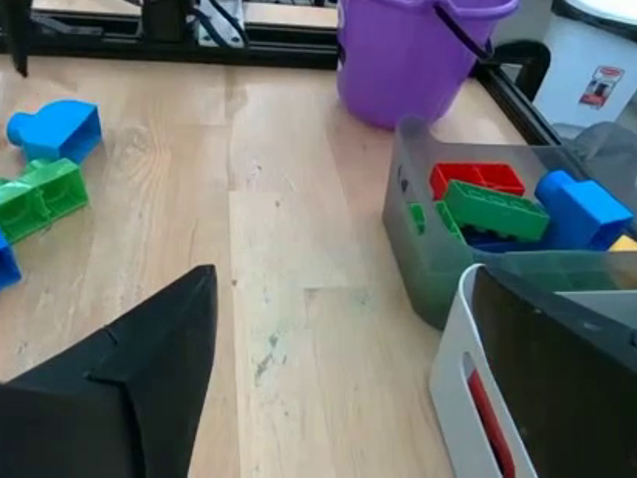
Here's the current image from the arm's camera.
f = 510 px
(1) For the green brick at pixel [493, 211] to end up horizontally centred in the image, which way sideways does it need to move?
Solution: left
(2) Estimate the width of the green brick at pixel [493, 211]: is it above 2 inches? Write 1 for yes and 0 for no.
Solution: 0
